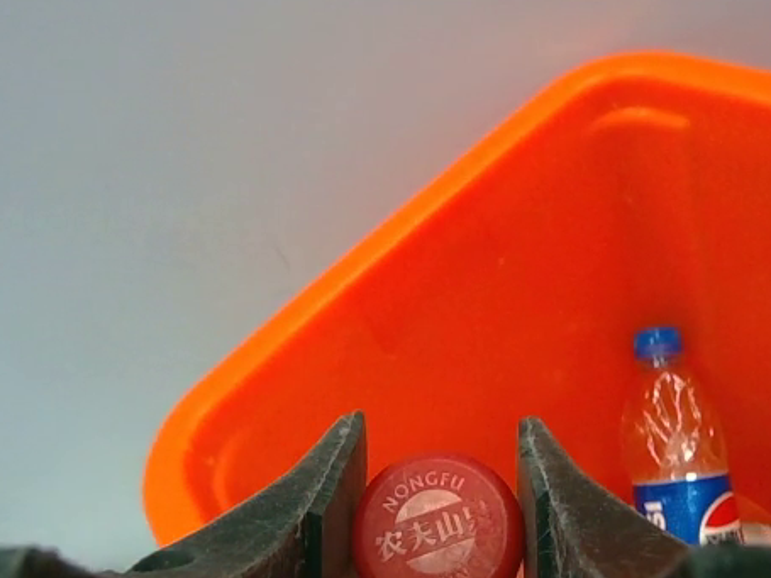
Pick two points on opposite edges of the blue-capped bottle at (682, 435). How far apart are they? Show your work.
Real span ≈ 6.1 cm
Opposite edges: (623, 448), (719, 428)
Span in pixels = √((719 − 623)² + (448 − 428)²) = 98 px
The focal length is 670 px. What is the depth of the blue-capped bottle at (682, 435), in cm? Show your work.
Distance = focal length × real span ÷ span in pixels = 670 × 6.1 ÷ 98 = 41.7 cm
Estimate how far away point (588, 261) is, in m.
0.36
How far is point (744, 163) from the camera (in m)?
0.30
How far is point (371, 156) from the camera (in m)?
0.36
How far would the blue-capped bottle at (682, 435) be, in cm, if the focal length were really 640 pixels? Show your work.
Distance = focal length × real span ÷ span in pixels = 640 × 6.1 ÷ 98 = 39.8 cm
